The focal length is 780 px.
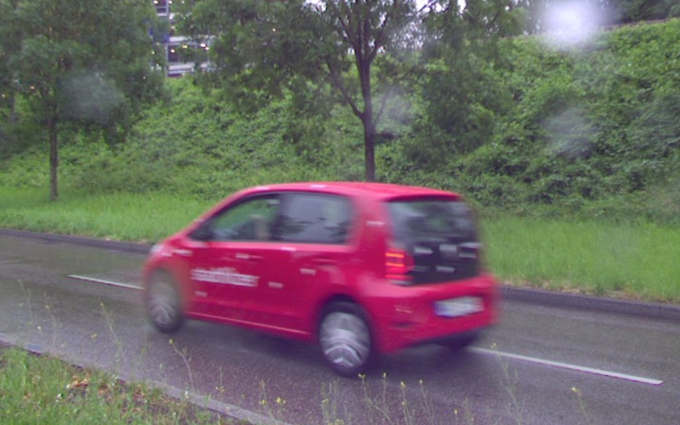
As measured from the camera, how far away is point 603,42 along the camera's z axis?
24.9 m

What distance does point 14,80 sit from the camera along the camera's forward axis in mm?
26325

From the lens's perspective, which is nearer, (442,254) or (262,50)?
(442,254)

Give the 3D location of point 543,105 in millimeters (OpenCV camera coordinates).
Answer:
(5798, -2947, 21864)

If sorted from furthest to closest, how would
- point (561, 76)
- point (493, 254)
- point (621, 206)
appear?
point (561, 76) > point (621, 206) > point (493, 254)

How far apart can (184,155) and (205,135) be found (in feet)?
5.73

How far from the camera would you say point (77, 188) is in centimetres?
3177

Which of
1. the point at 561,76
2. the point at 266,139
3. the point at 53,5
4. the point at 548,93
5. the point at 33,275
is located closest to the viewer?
the point at 33,275

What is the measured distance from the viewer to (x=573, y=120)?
21585 millimetres

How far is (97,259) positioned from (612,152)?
12.8 m

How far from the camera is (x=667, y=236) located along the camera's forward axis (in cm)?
1363

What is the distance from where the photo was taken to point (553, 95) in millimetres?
22023

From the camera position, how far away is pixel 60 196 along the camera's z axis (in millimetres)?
30666

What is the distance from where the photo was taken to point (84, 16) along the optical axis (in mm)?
25754

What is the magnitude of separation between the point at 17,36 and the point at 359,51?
13.1 meters

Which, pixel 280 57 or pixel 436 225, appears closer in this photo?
pixel 436 225

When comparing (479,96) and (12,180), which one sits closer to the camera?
(479,96)

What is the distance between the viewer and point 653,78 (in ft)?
71.4

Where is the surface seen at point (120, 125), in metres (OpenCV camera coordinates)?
(-6.99, -2.71, 24.96)

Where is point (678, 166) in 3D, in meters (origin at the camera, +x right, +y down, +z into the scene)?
(7.68, -1.00, 17.42)

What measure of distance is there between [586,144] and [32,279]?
14.0m

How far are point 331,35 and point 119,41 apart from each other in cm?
1388

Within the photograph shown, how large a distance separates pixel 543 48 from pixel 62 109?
16.2 m
